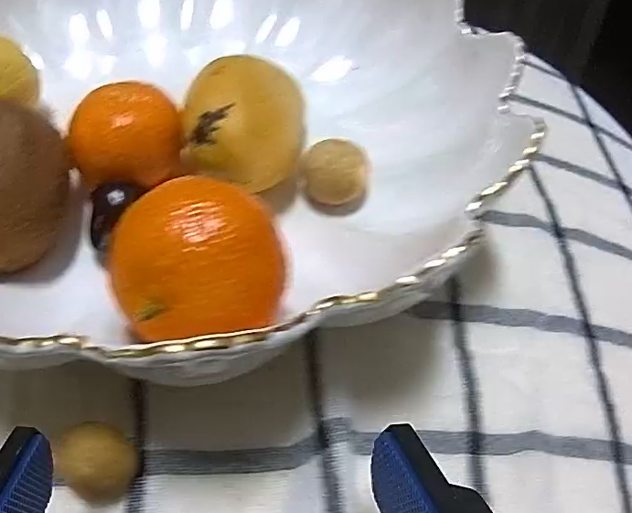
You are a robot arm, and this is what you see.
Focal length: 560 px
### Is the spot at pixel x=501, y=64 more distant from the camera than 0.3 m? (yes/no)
No.

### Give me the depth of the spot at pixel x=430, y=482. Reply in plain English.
That's 0.095 m.

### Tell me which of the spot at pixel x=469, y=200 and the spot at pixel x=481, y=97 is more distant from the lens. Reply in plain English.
The spot at pixel x=481, y=97 is the farther one.

